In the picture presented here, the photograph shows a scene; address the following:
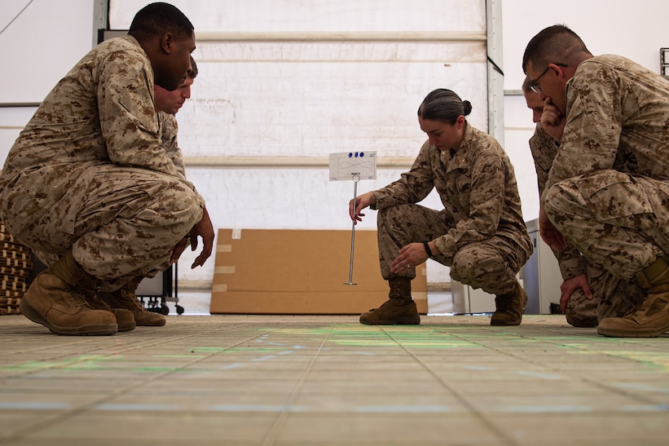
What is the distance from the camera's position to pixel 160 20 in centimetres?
248

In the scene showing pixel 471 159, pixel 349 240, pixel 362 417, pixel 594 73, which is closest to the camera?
pixel 362 417

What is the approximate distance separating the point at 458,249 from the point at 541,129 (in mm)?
670

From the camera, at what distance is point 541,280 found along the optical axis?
505 cm

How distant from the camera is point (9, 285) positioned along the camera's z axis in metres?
5.11

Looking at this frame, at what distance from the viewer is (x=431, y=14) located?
6.15m

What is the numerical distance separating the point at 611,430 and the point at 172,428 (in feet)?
1.54

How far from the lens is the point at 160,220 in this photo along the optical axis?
7.47 ft

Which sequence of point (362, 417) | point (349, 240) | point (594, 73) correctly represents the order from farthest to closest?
1. point (349, 240)
2. point (594, 73)
3. point (362, 417)

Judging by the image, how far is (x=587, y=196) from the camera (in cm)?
204

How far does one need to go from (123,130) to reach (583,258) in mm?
1921

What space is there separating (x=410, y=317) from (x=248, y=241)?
310 cm

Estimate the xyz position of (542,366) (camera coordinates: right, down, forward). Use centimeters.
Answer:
(39, 27, 124)

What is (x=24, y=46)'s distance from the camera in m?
6.53

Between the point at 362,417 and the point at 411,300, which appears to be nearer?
the point at 362,417

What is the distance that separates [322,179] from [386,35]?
1.48 m

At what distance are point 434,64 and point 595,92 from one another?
4194 millimetres

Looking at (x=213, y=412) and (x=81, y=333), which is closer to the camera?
(x=213, y=412)

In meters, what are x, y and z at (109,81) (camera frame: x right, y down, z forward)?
(-0.74, -0.47, 2.22)

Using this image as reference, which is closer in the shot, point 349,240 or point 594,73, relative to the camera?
point 594,73

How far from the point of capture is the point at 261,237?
6121mm

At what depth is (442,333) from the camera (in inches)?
95.1

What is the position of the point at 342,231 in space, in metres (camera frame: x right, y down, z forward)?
(0.08, 0.07, 6.10)
